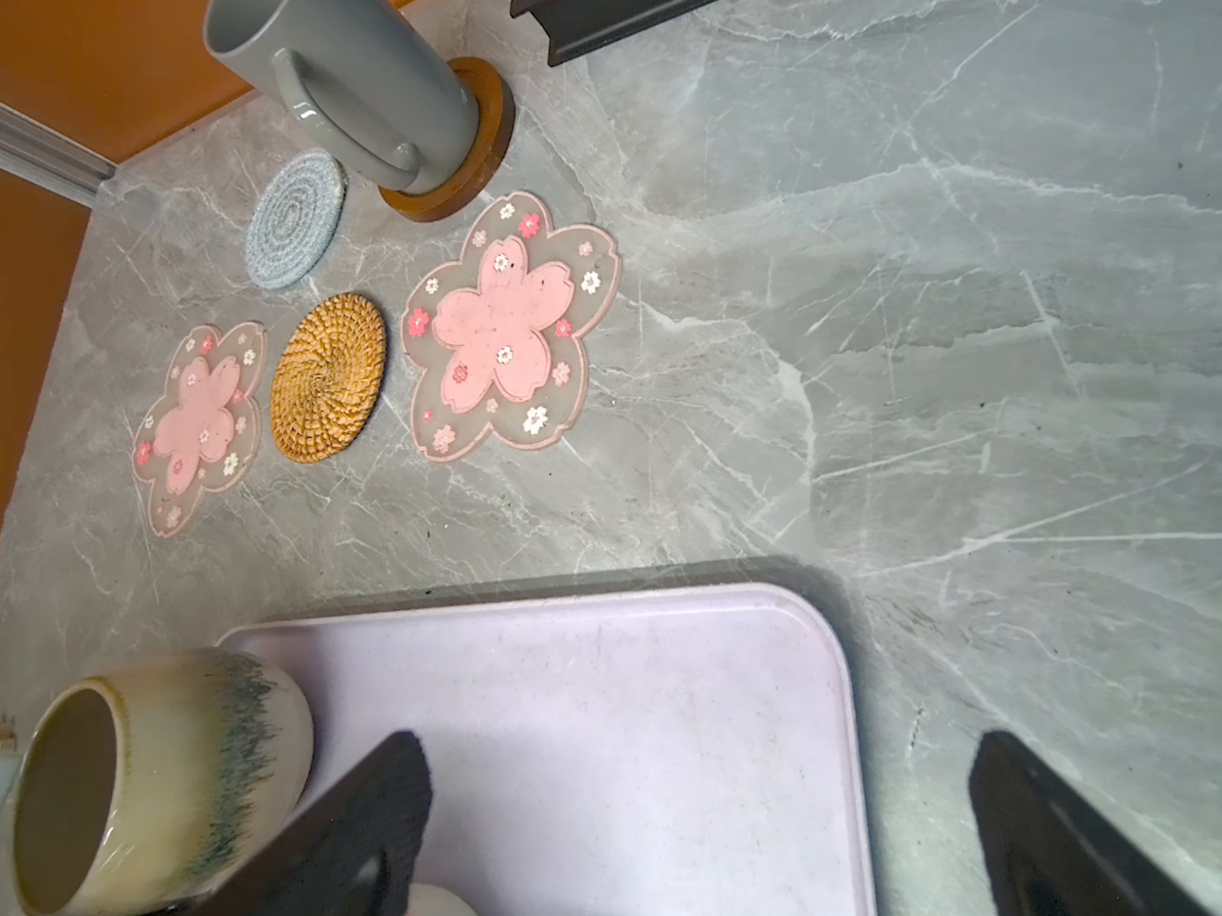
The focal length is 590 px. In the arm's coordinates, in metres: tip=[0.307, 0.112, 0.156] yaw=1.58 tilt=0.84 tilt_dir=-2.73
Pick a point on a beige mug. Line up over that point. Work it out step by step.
Beige mug: at (155, 780)
Where the gripper would land: (860, 683)
Error right in the picture: about -0.266 m
Error up in the picture: about -0.040 m
Picture right, in the arm's axes = (cos(yaw), sin(yaw)) = (cos(1.58), sin(1.58)) = (-0.009, 1.000)
Picture up, in the arm's axes = (-sin(yaw), cos(yaw)) = (-1.000, -0.009)
Move = error right * picture right + error up * picture up = -0.266 * (-0.009, 1.000) + (-0.040) * (-1.000, -0.009) = (0.042, -0.266) m
New position = tip + move = (0.307, 0.112) + (0.042, -0.266) = (0.349, -0.154) m
Length of the move = sqrt(0.042^2 + (-0.266)^2) = 0.269 m
Already lined up (within 0.02 m)? 0.269 >= 0.02, so no
